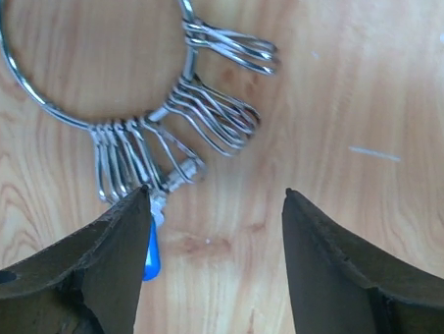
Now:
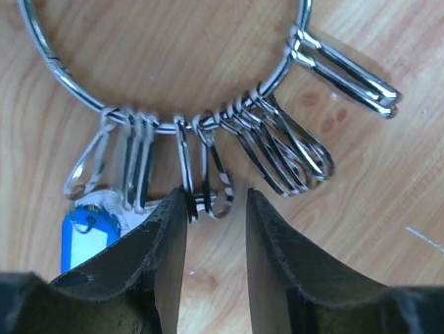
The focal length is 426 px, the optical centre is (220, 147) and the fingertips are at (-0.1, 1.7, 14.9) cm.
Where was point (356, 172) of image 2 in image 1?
[288, 117]
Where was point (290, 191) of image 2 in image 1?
[233, 148]
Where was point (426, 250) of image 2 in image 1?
[377, 162]
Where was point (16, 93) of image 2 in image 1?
[36, 145]
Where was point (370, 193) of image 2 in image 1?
[308, 130]
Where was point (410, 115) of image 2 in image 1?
[304, 61]
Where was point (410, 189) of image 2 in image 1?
[336, 116]
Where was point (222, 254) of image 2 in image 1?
[223, 218]
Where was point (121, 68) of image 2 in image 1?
[94, 99]
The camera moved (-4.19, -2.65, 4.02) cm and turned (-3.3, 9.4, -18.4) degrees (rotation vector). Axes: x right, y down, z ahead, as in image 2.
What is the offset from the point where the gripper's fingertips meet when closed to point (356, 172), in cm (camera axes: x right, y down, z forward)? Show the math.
Same point in image 1: (288, 117)
Lens distortion: small
Without the rotation = (288, 117) rotated by (3.3, -9.4, 18.4) degrees = (229, 105)
Parallax in x = 229 - 356 = -127 px
Pixels from centre = 229 - 220 = 9 px
Depth = (focal length · move right - pixels from centre · move ahead) / parallax = (426 · (-4.19) - 9 · 4.02) / (-127) = (-1784.94 - 36.18) / (-127) = -1821.12 / (-127) = 14.3 cm
Right of the camera = (x - centre x) · depth / focal length = (356 - 220) · 14.3 / 426 = 4.6 cm
Down from the camera = (y - centre y) · depth / focal length = (172 - 147) · 14.3 / 426 = 0.8 cm
From the fingertips = (right, down, depth) - fingertips = (4.6, 0.8, 14.3) - (-0.1, 1.7, 14.9) = (4.7, -0.9, -0.6) cm
Between the fingers? maybe
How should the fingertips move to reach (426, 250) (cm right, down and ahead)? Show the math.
Same point in image 1: (377, 162)
Lens distortion: small
Without the rotation = (377, 162) rotated by (3.3, -9.4, 18.4) degrees = (294, 173)
Parallax in x = 294 - 426 = -132 px
Pixels from centre = 294 - 220 = 74 px
Depth = (focal length · move right - pixels from centre · move ahead) / parallax = (426 · (-4.19) - 74 · 4.02) / (-132) = (-1784.94 - 297.48) / (-132) = -2082.42 / (-132) = 15.8 cm
Right of the camera = (x - centre x) · depth / focal length = (426 - 220) · 15.8 / 426 = 7.6 cm
Down from the camera = (y - centre y) · depth / focal length = (250 - 147) · 15.8 / 426 = 3.8 cm
From the fingertips = (right, down, depth) - fingertips = (7.6, 3.8, 15.8) - (-0.1, 1.7, 14.9) = (7.7, 2.1, 0.9) cm
Between the fingers? no
